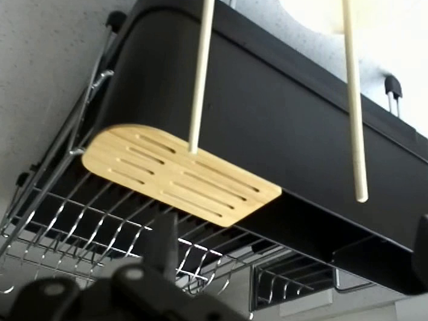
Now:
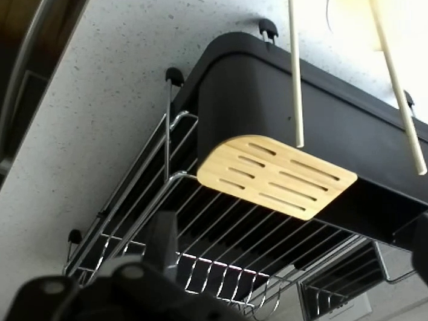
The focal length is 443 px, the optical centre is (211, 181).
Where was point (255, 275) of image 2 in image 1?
[206, 252]
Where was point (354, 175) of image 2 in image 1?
[278, 188]
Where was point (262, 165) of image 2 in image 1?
[161, 162]
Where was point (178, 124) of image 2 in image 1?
[103, 84]
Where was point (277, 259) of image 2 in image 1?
[230, 239]
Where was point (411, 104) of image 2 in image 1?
[398, 96]
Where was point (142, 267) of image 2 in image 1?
on the gripper
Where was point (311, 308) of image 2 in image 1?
[260, 292]
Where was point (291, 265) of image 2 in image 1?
[248, 247]
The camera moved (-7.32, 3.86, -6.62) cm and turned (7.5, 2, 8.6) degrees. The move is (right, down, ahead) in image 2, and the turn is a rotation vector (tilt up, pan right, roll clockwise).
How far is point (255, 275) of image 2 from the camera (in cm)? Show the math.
In image 1: (206, 252)
Lens distortion: small
With the camera's turn undone = (206, 252) rotated by (-7.5, -2, -8.6) degrees = (206, 314)
Disparity in x = 206 - 255 = -49 px
Pixels from centre = 206 - 211 = -5 px
Depth = (focal length * move right - pixels from centre * move ahead) / disparity = (443 * (-7.32) - (-5) * (-6.62)) / (-49) = (-3242.76 - 33.1) / (-49) = -3275.86 / (-49) = 66.9 cm
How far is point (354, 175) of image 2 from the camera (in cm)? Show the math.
In image 1: (278, 188)
Lens distortion: small
With the camera's turn undone = (278, 188) rotated by (-7.5, -2, -8.6) degrees = (267, 237)
Disparity in x = 267 - 354 = -87 px
Pixels from centre = 267 - 211 = 56 px
Depth = (focal length * move right - pixels from centre * move ahead) / disparity = (443 * (-7.32) - 56 * (-6.62)) / (-87) = (-3242.76 - (-370.72)) / (-87) = -2872.04 / (-87) = 33.0 cm
